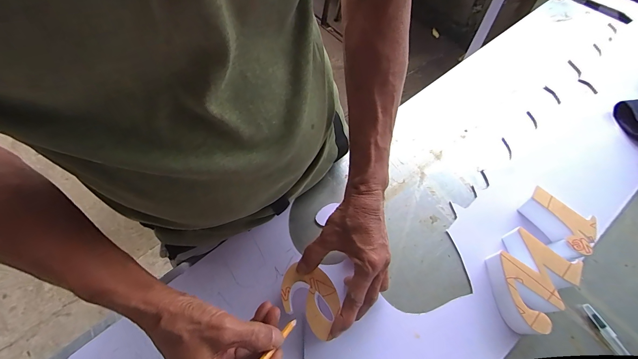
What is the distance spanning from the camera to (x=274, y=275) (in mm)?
410

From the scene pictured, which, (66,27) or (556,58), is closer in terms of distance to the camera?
(66,27)

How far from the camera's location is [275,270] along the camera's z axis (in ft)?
1.355

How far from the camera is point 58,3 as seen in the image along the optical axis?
0.136m

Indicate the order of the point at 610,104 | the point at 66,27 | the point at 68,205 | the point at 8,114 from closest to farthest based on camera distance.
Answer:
the point at 66,27, the point at 8,114, the point at 68,205, the point at 610,104

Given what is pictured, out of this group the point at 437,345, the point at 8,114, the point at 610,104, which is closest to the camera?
the point at 8,114

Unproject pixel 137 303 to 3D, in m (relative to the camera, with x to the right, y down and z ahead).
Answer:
(-0.160, 0.109, 0.260)

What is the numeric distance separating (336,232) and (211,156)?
17.1 cm

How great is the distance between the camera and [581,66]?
57.9 cm

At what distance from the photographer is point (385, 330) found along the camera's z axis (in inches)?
14.91

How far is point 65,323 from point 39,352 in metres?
0.142

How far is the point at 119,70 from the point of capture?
18.2 centimetres

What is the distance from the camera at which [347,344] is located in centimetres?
37.4

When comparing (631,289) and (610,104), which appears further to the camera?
(610,104)

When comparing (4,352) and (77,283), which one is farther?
(4,352)

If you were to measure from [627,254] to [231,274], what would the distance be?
0.555 m

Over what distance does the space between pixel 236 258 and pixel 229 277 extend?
0.091 ft

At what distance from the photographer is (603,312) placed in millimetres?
381

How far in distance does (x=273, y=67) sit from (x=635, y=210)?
0.558m

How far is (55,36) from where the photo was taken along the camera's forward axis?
14.7 cm

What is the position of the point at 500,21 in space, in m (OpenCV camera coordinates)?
(0.815, -0.709, 1.323)

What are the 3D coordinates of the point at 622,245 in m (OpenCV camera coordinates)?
(0.430, 0.094, 0.419)

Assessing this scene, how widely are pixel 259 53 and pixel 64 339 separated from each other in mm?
1382
